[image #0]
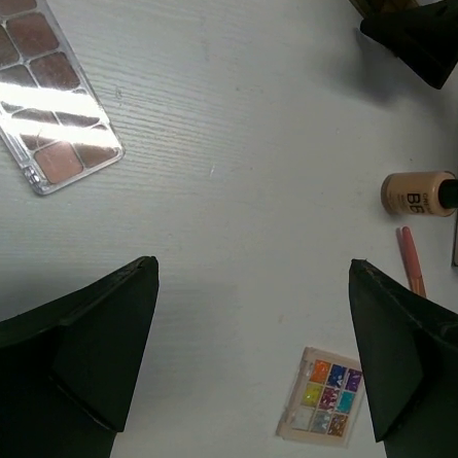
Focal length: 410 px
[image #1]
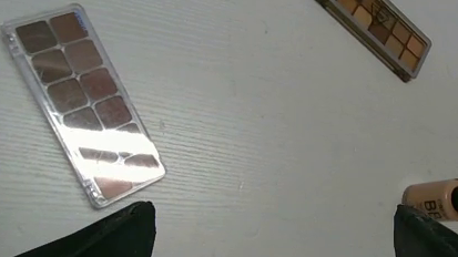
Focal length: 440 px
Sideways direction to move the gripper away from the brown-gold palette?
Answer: left
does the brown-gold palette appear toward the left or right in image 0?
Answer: left
